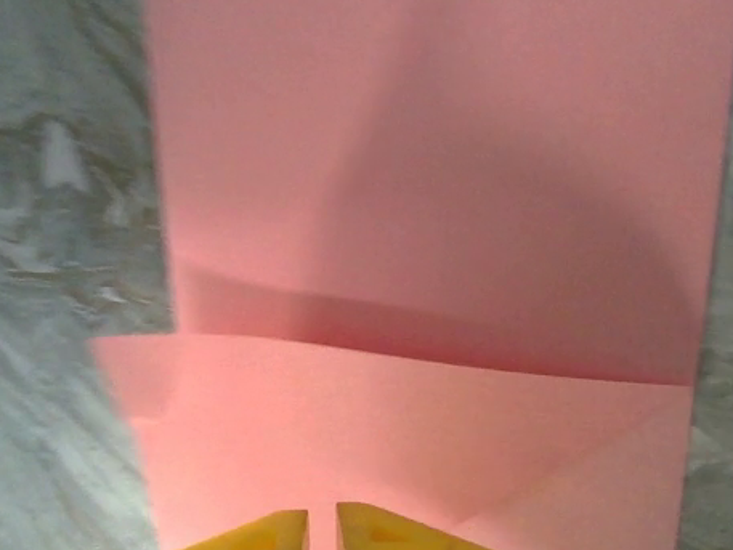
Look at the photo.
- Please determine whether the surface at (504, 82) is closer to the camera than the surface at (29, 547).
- yes
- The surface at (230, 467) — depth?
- It's 13.7 centimeters away.
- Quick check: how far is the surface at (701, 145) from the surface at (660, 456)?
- Approximately 3.8 centimeters.
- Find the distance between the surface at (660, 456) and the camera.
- The depth is 8.1 centimeters.
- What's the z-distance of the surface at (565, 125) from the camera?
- It's about 8.1 centimeters away.
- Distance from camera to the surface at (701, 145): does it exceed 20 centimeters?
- no
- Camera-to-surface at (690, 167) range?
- Its depth is about 7.4 centimeters.
